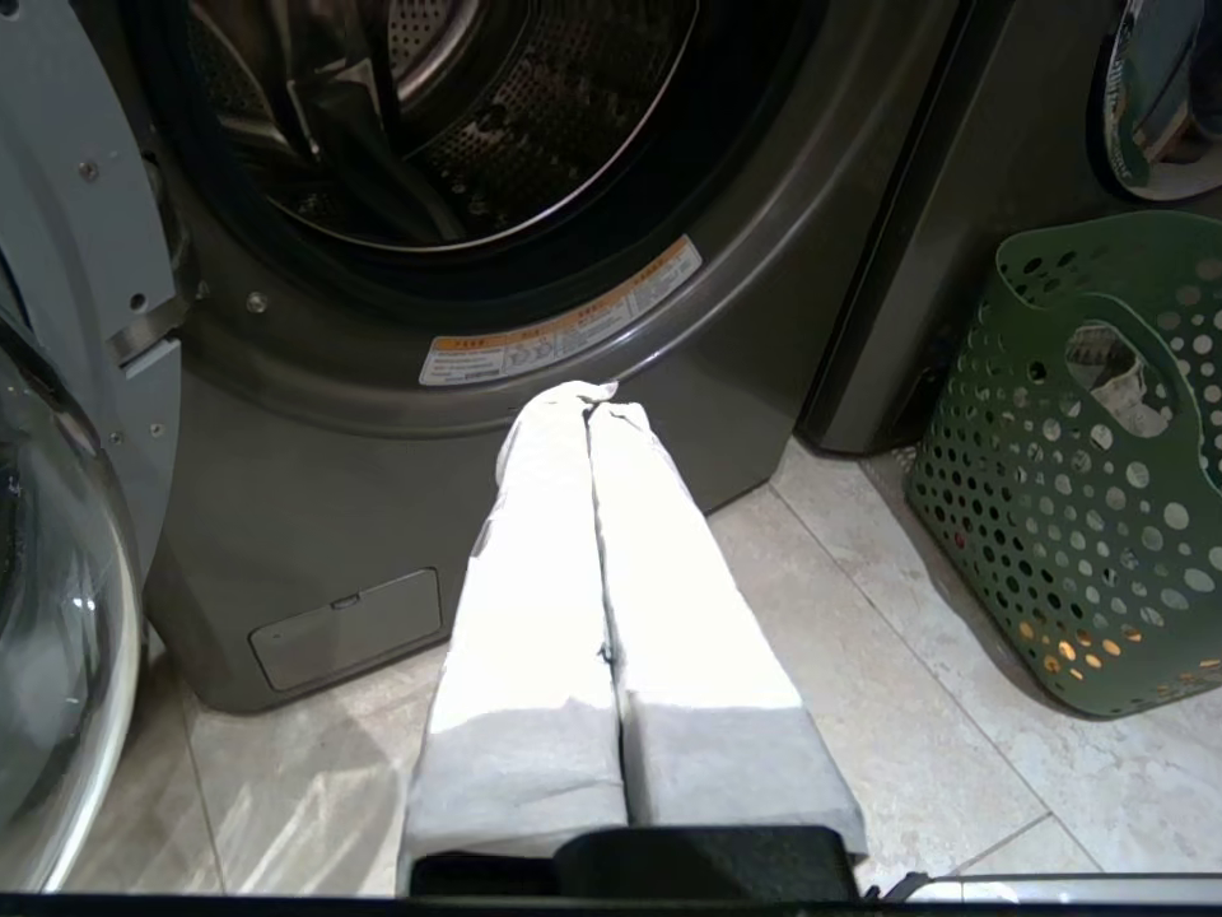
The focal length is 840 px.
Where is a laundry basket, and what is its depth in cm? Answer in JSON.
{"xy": [1115, 482], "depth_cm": 66.0}
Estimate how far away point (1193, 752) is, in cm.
78.2
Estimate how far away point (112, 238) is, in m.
0.354
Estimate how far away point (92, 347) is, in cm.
36.3
